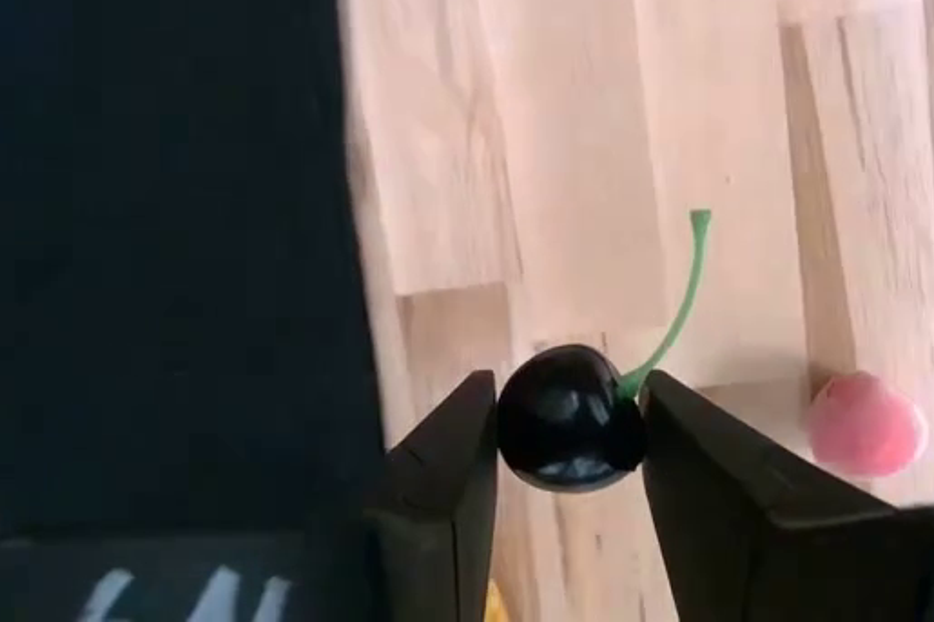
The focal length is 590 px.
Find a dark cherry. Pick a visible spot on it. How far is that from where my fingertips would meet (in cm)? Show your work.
Where the fingertips would meet: at (575, 398), depth ~ 10.9 cm
Dark cherry: at (570, 428), depth ~ 9.6 cm
Ahead = object depth - fingertip depth = 9.6 - 10.9 = -1.3 cm
Right of the fingertips ~ -0.2 cm
Down from the fingertips ~ 0.3 cm
Distance = sqrt(ahead**2 + right**2 + down**2) = sqrt((-1.3)**2 + (-0.2)**2 + 0.3**2) = 1.3 cm
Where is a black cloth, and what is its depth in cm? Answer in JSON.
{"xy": [147, 307], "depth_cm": 18.8}
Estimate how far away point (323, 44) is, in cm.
18.3
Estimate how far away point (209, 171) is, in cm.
18.3
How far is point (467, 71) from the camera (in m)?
0.189
